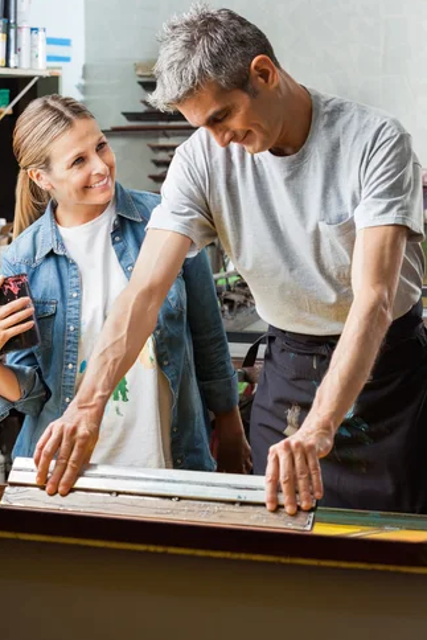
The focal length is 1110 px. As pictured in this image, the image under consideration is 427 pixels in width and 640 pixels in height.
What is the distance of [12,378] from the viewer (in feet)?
7.36

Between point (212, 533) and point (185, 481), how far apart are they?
6.7 inches

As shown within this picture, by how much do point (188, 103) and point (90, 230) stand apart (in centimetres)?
58

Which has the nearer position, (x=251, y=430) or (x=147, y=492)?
(x=147, y=492)

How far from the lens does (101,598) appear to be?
1.52m

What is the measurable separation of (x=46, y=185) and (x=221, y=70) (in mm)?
740

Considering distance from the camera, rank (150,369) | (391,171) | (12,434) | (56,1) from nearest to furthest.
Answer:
(391,171), (150,369), (12,434), (56,1)

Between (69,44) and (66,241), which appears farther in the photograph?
(69,44)

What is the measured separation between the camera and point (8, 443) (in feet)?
14.3

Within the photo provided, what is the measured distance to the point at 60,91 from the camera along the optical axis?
5.36 meters

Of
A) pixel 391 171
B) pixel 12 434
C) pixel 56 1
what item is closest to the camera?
pixel 391 171

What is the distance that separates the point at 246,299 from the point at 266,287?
7.34ft

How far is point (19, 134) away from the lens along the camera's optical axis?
252 centimetres

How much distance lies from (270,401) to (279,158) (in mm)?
566

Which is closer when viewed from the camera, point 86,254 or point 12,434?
point 86,254

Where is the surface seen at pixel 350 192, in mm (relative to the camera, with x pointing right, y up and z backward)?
(251, 233, -2019)

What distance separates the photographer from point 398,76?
201 inches

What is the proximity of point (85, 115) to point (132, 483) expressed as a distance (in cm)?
112

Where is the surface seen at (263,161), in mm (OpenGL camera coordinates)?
(95, 299, -2098)

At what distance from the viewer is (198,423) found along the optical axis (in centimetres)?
239

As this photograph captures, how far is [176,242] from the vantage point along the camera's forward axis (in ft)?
6.89

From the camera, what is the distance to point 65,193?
7.92ft

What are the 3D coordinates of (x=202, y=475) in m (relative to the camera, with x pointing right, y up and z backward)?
(-0.02, -0.23, -1.64)
